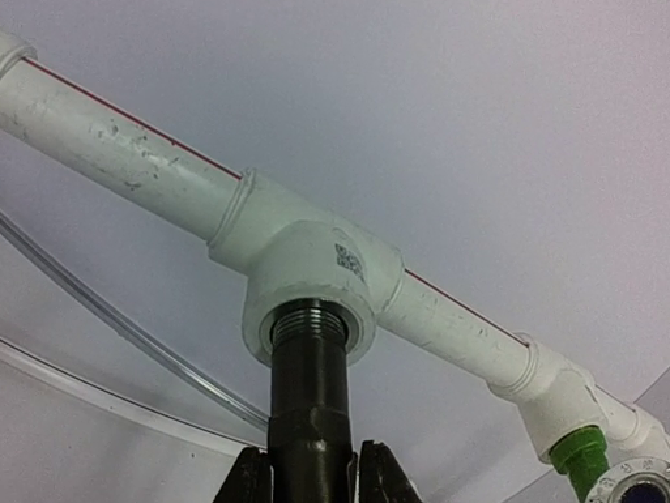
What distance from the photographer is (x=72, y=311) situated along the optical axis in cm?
52.6

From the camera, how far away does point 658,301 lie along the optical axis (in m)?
0.509

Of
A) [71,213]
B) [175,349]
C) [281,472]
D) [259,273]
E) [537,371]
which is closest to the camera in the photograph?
[281,472]

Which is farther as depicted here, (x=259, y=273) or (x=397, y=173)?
(x=397, y=173)

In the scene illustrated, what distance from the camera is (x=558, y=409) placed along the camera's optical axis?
0.199m

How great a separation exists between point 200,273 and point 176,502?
285mm

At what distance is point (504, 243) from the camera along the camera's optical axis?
0.506m

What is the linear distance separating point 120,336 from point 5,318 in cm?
16.1

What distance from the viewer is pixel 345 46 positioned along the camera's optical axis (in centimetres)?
44.5

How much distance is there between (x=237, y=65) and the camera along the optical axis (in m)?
0.463

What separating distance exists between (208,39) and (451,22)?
0.268m

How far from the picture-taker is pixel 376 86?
45.8cm

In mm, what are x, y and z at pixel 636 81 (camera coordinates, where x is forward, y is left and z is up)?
(416, -352, 192)

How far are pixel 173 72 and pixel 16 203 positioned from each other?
335mm

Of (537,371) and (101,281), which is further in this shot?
(101,281)

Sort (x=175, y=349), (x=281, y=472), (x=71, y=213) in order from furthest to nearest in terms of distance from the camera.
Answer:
(x=175, y=349) → (x=71, y=213) → (x=281, y=472)

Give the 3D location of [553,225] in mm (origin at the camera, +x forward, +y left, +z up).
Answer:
(491, -258, 30)

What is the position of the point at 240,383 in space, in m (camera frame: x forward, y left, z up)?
(0.622, 0.134, -0.191)

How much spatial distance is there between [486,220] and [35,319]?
0.561m

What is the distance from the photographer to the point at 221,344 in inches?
23.64

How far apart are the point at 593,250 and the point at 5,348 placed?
707 millimetres

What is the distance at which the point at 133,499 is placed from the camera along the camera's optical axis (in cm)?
38.6
